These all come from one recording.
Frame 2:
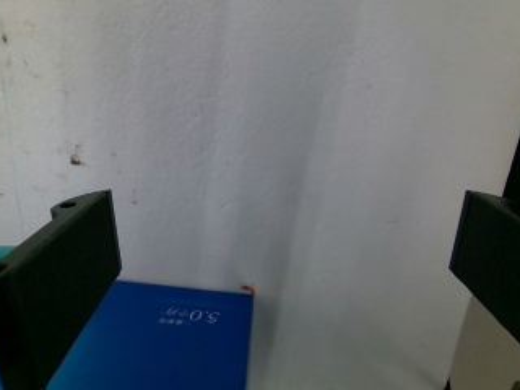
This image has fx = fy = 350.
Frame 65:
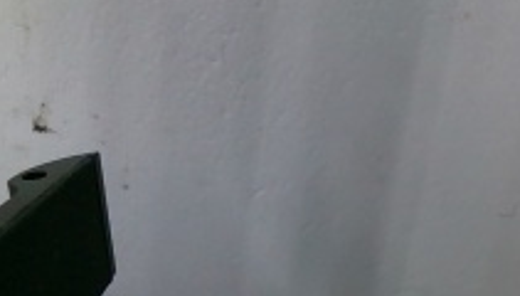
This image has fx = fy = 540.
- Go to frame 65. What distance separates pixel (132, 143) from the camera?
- 230 mm
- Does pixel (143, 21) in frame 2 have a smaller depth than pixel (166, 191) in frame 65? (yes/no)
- Yes
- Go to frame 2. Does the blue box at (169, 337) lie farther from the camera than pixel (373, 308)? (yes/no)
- No
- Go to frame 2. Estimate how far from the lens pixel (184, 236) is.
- 226 mm
